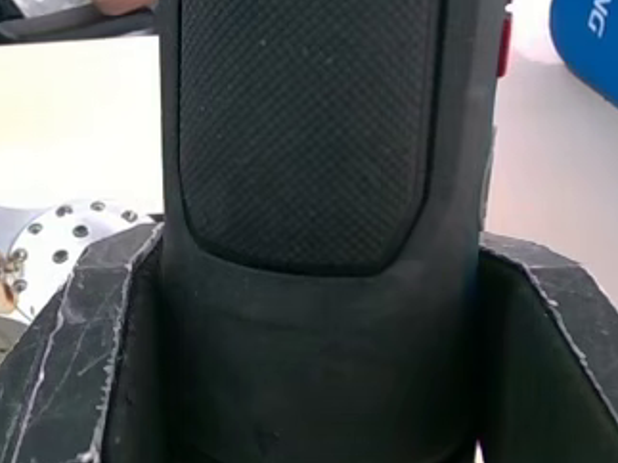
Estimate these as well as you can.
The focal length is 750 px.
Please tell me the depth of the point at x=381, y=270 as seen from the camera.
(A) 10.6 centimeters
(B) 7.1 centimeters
(B)

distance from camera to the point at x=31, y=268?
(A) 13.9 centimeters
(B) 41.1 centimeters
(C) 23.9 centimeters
(C)

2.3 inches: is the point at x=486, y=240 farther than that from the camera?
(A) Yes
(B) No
(A)

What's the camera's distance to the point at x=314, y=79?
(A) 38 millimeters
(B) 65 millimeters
(B)

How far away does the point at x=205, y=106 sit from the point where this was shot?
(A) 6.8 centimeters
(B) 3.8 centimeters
(A)

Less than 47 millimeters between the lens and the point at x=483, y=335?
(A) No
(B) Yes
(A)

